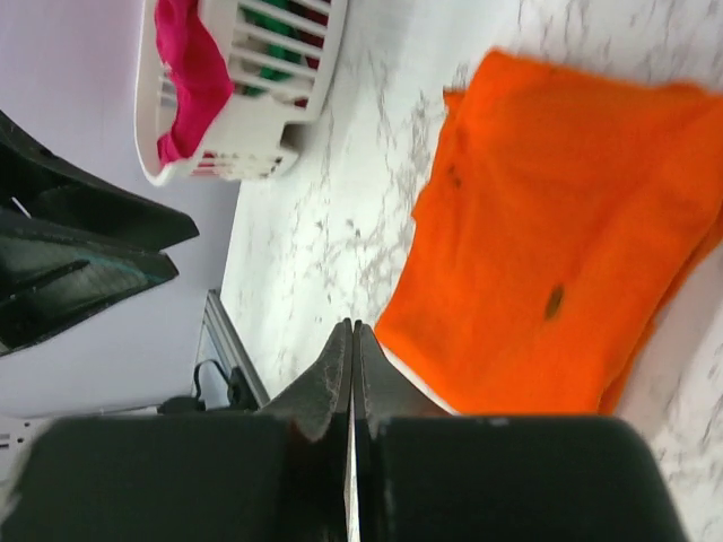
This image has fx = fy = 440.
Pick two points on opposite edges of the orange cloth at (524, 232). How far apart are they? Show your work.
Physical span ≈ 17.7 cm
Edges: (418, 201), (683, 280)
Span in the image = √((683 - 418)² + (280 - 201)²) = 277 px
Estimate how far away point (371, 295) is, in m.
0.439
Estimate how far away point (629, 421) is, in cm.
24.0
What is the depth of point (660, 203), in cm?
21.3
